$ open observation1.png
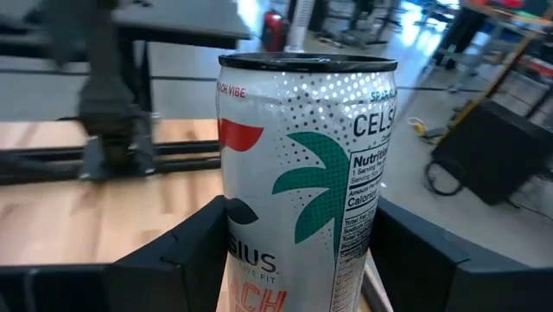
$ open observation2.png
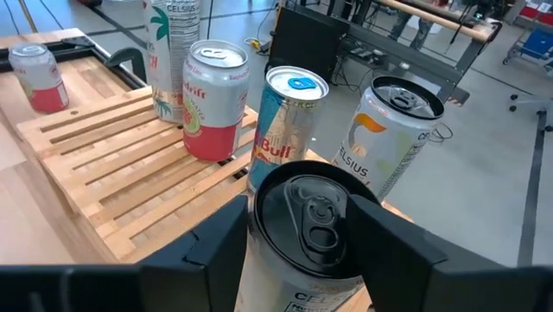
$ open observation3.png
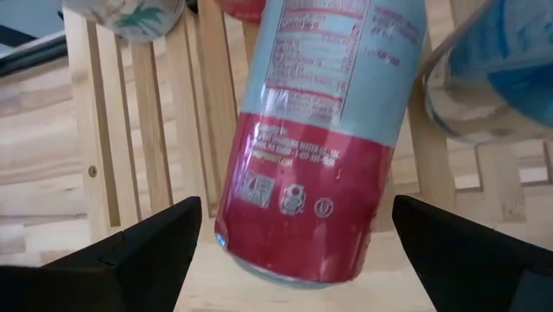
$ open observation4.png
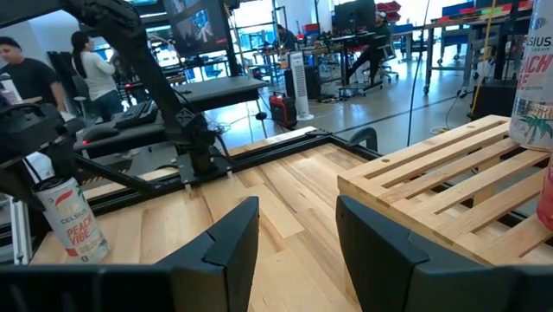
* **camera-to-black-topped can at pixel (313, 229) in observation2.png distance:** 0.10 meters
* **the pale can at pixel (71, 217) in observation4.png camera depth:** 0.44 meters
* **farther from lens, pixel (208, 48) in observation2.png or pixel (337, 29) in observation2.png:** Pixel (337, 29) in observation2.png
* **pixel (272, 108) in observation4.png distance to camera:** 3.97 meters
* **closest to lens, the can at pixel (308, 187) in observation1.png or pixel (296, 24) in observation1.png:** The can at pixel (308, 187) in observation1.png
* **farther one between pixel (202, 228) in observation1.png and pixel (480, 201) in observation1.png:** Pixel (480, 201) in observation1.png
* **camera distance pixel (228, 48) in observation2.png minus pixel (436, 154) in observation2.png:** -1.94 meters
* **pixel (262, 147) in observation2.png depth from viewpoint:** 0.25 meters
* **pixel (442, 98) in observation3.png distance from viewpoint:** 0.11 meters
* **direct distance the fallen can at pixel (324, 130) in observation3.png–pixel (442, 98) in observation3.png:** 0.06 meters
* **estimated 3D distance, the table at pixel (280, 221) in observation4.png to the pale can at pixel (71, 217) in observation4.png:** 0.34 meters
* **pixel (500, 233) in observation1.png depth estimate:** 1.84 meters
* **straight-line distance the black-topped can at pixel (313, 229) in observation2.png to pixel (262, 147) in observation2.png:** 0.15 meters
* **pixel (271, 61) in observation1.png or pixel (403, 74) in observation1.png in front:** Pixel (271, 61) in observation1.png
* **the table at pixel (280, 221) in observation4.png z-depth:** 0.51 meters
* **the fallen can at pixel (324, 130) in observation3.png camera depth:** 0.08 meters
